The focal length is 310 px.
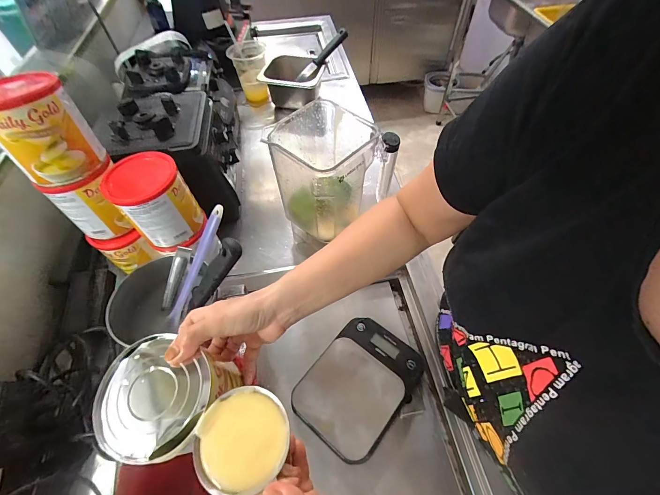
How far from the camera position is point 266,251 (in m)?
0.638

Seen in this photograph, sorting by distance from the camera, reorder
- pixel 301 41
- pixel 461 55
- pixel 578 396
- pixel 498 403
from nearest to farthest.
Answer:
1. pixel 578 396
2. pixel 498 403
3. pixel 301 41
4. pixel 461 55

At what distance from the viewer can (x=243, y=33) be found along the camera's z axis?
104.1 cm

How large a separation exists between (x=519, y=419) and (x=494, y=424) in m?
0.024

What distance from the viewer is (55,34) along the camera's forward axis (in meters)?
0.800

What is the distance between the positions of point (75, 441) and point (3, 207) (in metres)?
0.382

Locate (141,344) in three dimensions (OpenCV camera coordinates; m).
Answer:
(-0.174, 0.090, 0.287)

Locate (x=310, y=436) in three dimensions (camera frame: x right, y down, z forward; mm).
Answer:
(-29, 277, 458)

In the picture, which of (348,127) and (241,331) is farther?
(348,127)

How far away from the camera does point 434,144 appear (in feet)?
6.584

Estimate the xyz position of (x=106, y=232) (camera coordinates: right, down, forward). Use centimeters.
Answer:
(-36.3, -2.5, 50.5)

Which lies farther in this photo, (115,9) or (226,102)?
(115,9)

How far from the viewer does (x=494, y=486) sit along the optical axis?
418mm

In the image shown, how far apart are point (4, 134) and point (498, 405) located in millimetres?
587

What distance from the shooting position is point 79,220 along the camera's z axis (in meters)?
0.481

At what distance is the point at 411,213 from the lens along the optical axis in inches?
13.99

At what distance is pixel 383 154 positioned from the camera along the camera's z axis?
48.5 cm

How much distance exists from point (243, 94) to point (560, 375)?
102.0cm

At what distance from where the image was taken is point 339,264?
1.114 ft

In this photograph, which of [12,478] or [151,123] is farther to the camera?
[151,123]

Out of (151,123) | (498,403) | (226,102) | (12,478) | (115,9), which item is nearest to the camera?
(498,403)

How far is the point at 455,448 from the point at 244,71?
1003 mm

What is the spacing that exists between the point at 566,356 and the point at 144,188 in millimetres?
563
